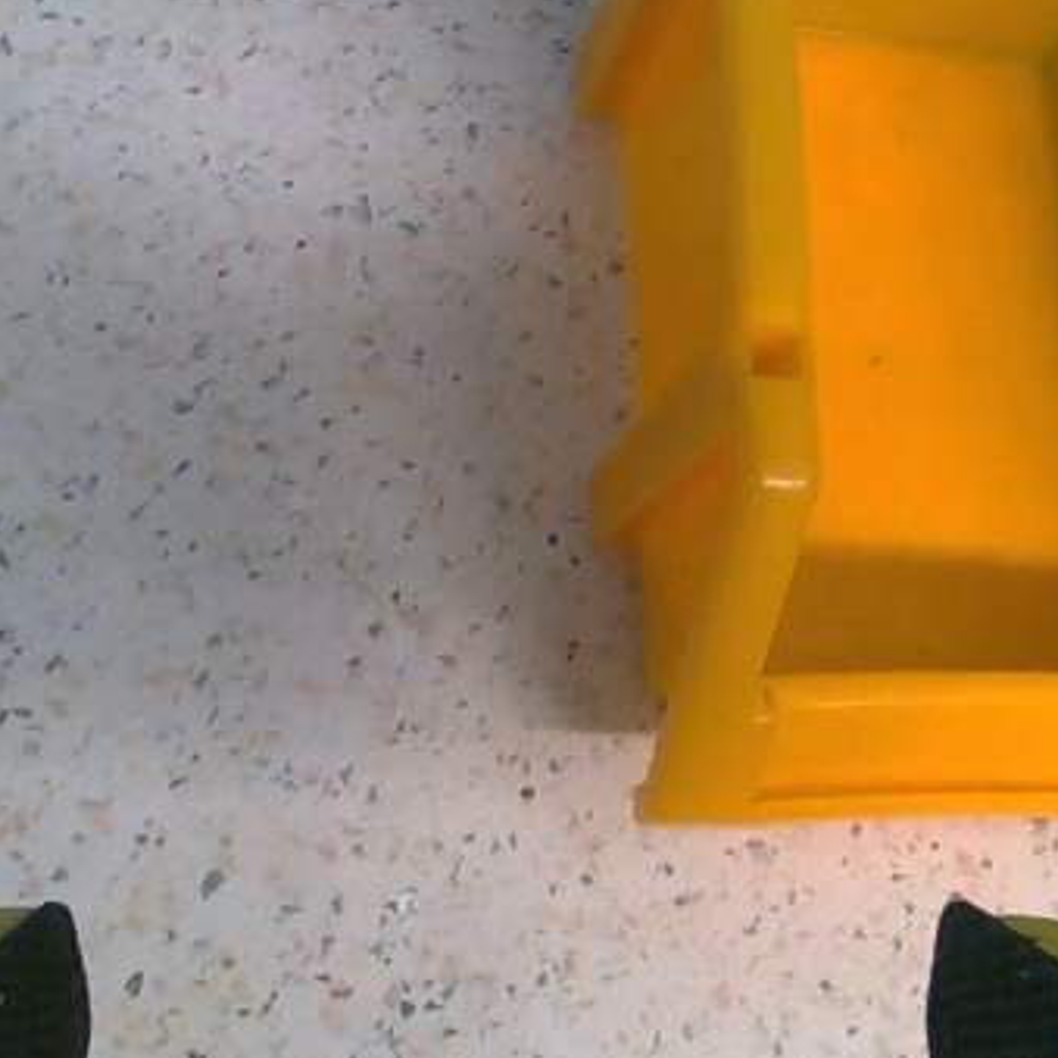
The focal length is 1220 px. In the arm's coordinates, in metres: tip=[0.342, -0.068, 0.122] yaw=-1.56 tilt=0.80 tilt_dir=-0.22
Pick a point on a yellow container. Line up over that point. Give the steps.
Yellow container: pixel (1050, 469)
Going straight down, the gripper lands at: (361, 940)
Error right in the image ≈ 0.136 m
Error up in the image ≈ 0.090 m
Image right, in the arm's axes = (cos(yaw), sin(yaw)) = (cos(-1.56), sin(-1.56)) = (0.011, -1.000)
Image up, in the arm's axes = (-sin(yaw), cos(yaw)) = (1.000, 0.011)
Move = error right · image right + error up · image up = 0.136 · (0.011, -1.000) + 0.090 · (1.000, 0.011) = (0.091, -0.135) m
Target = tip + move = (0.342, -0.068) + (0.091, -0.135) = (0.433, -0.203) m
Distance to move = √(0.091² + (-0.135)²) = 0.163 m
Lined up to begin with (within 0.02 m)? 0.163 ≥ 0.02, so no
